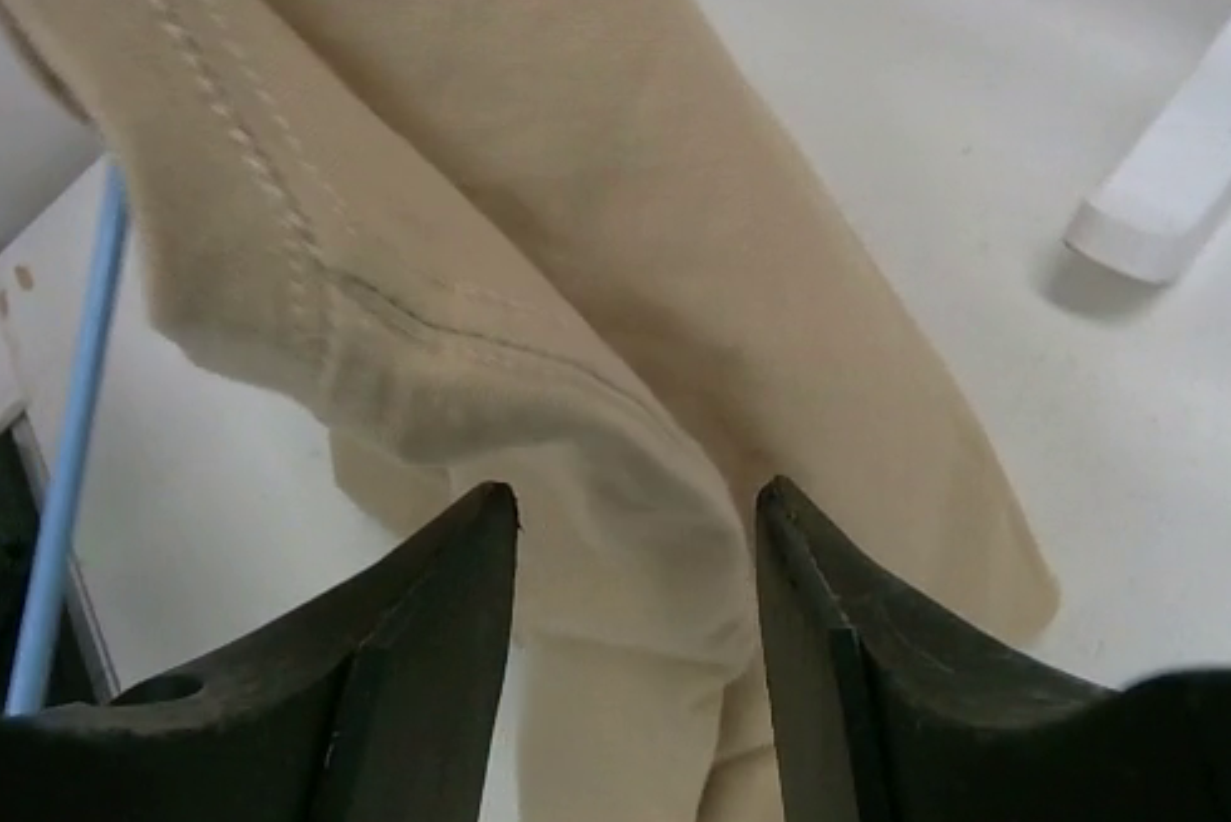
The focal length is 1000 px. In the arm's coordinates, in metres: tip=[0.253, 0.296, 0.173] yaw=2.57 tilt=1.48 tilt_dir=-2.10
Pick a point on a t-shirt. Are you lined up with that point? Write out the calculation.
T-shirt: at (491, 144)
Spot straight below the gripper: (633, 502)
Gap right in the image ≈ -0.005 m
Gap up in the image ≈ 0.042 m
Image right, in the arm's axes = (cos(yaw), sin(yaw)) = (cos(2.57), sin(2.57)) = (-0.841, 0.541)
Image up, in the arm's axes = (-sin(yaw), cos(yaw)) = (-0.541, -0.841)
Move = gap right * image right + gap up * image up = -0.005 * (-0.841, 0.541) + 0.042 * (-0.541, -0.841) = (-0.019, -0.038) m
Goal = tip + move = (0.253, 0.296) + (-0.019, -0.038) = (0.234, 0.258) m
Distance to move = sqrt((-0.019)^2 + (-0.038)^2) = 0.042 m
Lined up (within 0.02 m)? 0.042 >= 0.02, so no
